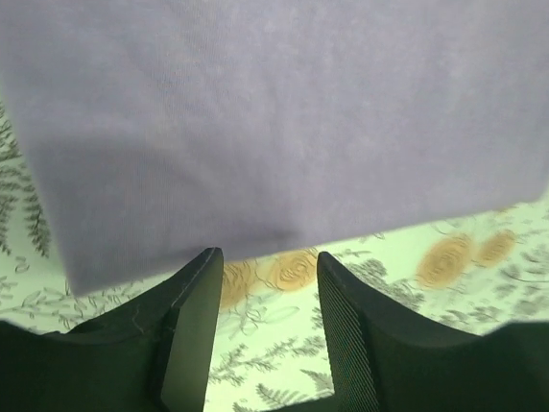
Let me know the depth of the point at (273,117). 15.0 cm
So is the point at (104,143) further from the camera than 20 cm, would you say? No
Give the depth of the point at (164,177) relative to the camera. 14.6 cm
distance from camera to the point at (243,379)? 22.3 cm
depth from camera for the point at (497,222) 23.6 cm
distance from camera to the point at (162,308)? 8.5 cm
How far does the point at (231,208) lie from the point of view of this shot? 16.3 cm
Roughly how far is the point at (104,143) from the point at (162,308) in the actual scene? 7.4 cm
